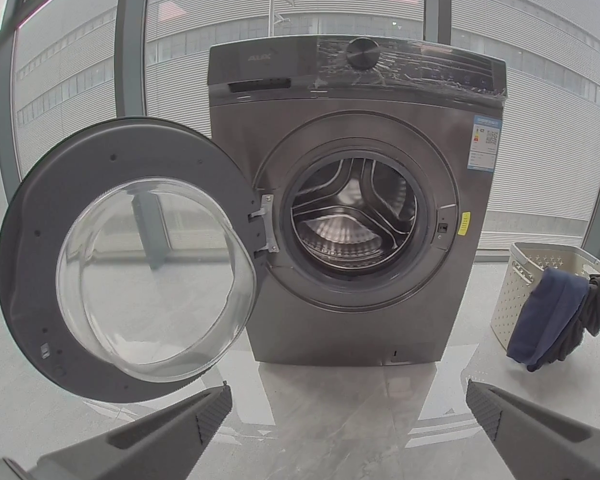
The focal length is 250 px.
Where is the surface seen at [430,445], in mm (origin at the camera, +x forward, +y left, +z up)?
(437, -301, -502)

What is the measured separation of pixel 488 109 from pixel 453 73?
0.102 meters

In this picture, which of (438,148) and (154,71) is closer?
(438,148)

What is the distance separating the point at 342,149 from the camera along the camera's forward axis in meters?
0.467

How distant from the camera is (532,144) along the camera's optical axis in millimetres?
1010

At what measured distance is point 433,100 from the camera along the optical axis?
0.392m

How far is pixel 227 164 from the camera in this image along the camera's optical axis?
0.418m

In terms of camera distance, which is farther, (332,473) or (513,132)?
(513,132)

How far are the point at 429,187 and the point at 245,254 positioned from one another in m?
0.381

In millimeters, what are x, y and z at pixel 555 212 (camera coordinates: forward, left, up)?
(1125, -1650, 227)

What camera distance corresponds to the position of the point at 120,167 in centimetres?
29.2

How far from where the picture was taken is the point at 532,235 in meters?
1.214

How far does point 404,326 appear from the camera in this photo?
0.607 metres

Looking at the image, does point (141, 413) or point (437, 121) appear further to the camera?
point (141, 413)

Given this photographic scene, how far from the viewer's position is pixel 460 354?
68.5 centimetres

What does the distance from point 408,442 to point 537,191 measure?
157.8 centimetres

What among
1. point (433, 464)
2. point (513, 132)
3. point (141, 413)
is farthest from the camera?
point (513, 132)

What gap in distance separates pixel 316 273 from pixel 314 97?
1.234 feet

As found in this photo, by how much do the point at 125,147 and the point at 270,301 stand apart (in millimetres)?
465

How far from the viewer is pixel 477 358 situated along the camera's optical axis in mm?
648

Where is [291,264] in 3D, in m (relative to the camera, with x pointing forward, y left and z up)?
(0.585, 0.020, -0.057)

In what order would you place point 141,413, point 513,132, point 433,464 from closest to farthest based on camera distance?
point 433,464 → point 141,413 → point 513,132

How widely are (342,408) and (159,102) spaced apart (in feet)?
5.183
